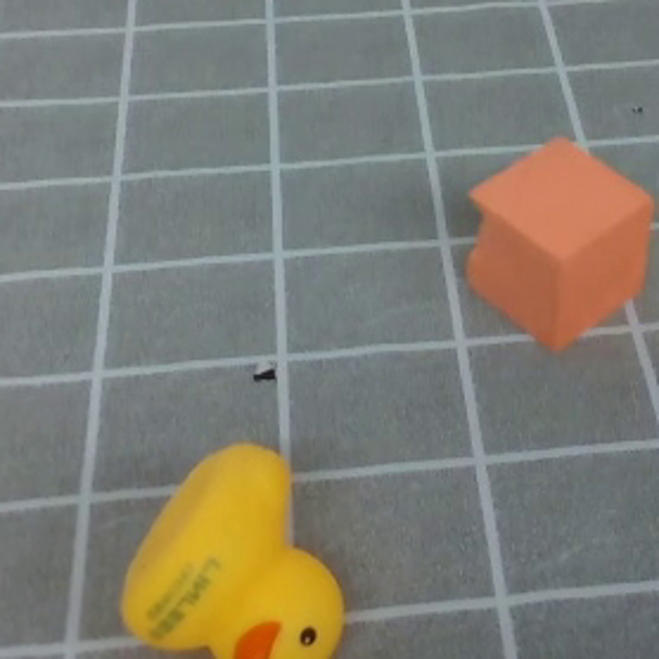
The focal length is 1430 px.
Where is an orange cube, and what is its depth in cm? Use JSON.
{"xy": [562, 242], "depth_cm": 38.0}
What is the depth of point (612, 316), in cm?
40.9
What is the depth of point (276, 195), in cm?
44.8
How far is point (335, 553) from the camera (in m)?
0.348
